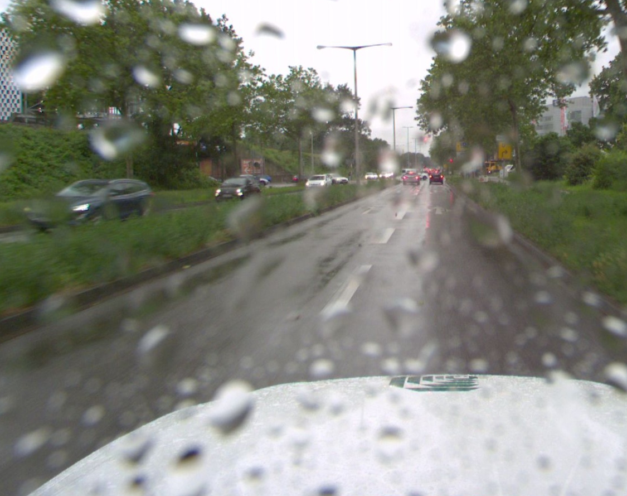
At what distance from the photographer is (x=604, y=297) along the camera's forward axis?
5.69m

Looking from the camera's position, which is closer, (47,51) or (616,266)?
(616,266)

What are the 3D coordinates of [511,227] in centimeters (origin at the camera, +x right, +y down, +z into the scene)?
(493, -46, 1276)

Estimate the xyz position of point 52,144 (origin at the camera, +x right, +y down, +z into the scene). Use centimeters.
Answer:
(-2009, -845, 4761)

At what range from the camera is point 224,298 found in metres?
7.25

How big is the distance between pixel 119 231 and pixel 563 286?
7080mm

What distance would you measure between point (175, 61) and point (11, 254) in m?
17.6

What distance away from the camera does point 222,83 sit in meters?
38.4

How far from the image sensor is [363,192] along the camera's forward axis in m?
32.9

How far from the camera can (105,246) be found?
8074 millimetres

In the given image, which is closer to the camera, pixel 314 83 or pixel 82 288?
pixel 82 288

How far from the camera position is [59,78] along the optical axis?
2437 centimetres

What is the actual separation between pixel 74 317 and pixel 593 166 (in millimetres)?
39939

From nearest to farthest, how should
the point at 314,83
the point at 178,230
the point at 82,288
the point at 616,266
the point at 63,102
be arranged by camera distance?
1. the point at 616,266
2. the point at 82,288
3. the point at 178,230
4. the point at 63,102
5. the point at 314,83

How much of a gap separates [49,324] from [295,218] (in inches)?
411

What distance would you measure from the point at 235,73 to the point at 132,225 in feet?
107

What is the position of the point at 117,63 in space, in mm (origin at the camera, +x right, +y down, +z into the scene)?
(-8222, -7979, 24823)

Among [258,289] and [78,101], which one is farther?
[78,101]

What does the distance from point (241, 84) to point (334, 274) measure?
3279cm

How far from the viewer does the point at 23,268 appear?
6771 millimetres

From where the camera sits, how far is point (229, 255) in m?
10.8

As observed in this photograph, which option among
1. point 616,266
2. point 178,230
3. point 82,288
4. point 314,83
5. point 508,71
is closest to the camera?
point 616,266

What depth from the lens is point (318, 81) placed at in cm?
5644
